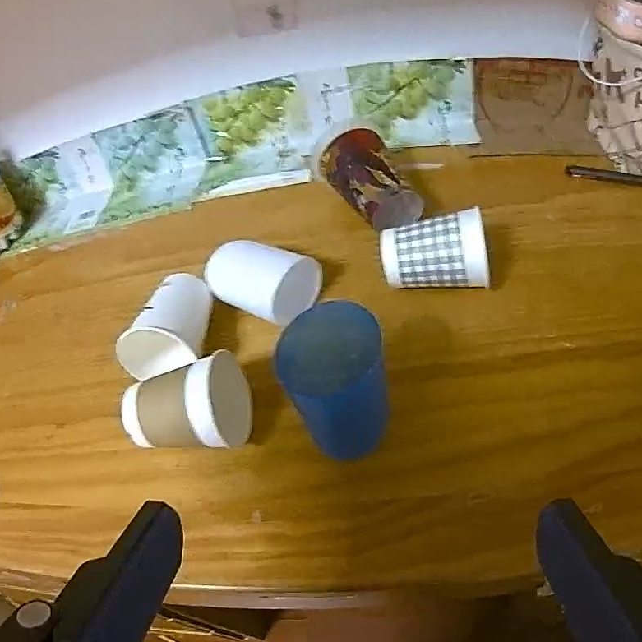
Prompt: Turn this picture upside down. Is the blue plastic cup at 334,376 then on the left or right of the brown-sleeved paper cup at 187,402?
Response: left

Prompt: Which of the dark printed cup at 368,184 or the plain white cup at 264,281 leaves more empty space between itself and the bottom of the image?
Response: the dark printed cup

Prompt: If the brown-sleeved paper cup at 187,402's image x-coordinate (increasing rightward) were mistakenly reported using the checked cup at 434,258's, would the value be too large or too small?
Response: too large

Prompt: If a cloth were dragged sideways across the view toward the left, which would be the final one it met, the blue plastic cup at 334,376 or the checked cup at 434,258?
Response: the blue plastic cup

